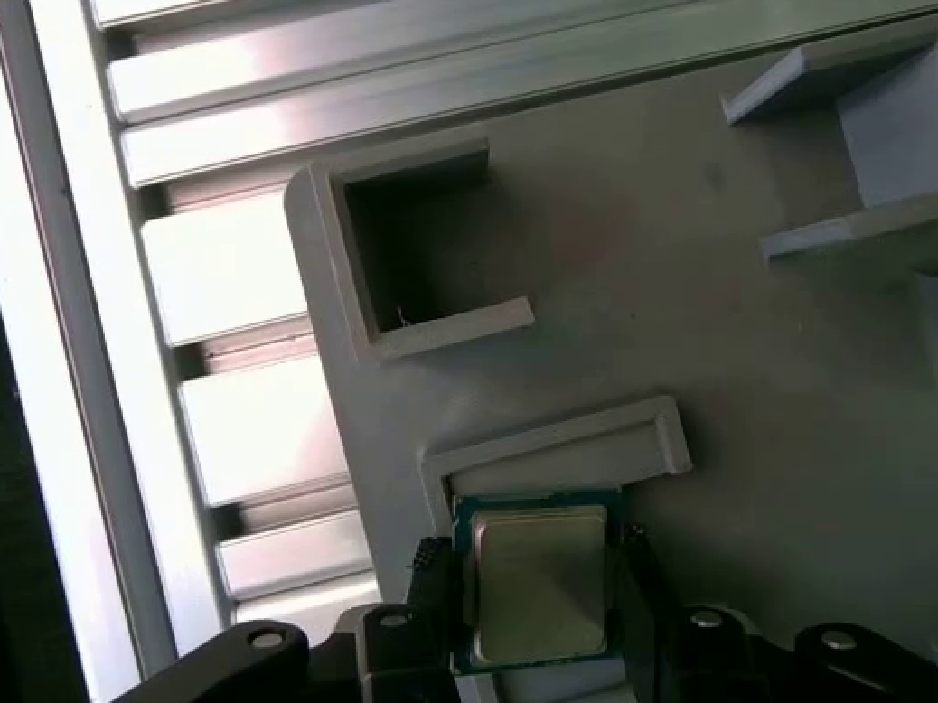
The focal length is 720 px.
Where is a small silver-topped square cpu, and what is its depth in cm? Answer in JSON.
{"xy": [541, 557], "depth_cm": 14.5}
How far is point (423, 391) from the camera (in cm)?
16.4
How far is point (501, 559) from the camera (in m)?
0.143
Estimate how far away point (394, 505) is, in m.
0.162
